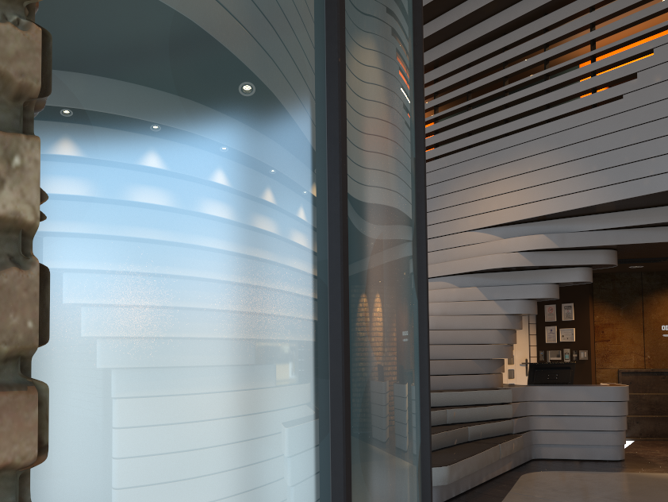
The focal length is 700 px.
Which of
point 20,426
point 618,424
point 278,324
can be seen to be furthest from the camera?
point 618,424

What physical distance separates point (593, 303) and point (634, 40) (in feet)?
14.9

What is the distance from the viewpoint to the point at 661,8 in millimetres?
7247

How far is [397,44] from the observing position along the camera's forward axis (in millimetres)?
1557

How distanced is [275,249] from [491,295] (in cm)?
794

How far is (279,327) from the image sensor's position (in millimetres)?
1034

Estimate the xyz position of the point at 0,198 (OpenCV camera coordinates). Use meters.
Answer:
(-0.23, -0.04, 0.48)

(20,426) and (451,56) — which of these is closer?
(20,426)

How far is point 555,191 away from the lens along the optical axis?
7.98 m

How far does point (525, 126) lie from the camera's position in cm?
843

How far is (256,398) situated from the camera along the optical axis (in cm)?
98

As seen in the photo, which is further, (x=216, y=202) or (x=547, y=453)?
(x=547, y=453)

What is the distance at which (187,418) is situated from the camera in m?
0.88

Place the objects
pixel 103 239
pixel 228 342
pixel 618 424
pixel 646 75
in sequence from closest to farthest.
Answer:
1. pixel 103 239
2. pixel 228 342
3. pixel 646 75
4. pixel 618 424

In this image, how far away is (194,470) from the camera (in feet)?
2.89

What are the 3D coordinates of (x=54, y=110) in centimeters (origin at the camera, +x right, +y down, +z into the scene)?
(-32, -16, 81)

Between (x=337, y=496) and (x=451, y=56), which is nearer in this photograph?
(x=337, y=496)

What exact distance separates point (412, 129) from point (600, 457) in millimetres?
7928

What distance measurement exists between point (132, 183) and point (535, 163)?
7.86 meters

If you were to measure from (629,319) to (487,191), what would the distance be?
367 cm

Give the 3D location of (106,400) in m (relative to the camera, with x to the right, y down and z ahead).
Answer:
(-0.27, 0.18, 0.81)

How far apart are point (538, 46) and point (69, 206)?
27.6 feet

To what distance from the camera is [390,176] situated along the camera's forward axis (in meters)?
1.44
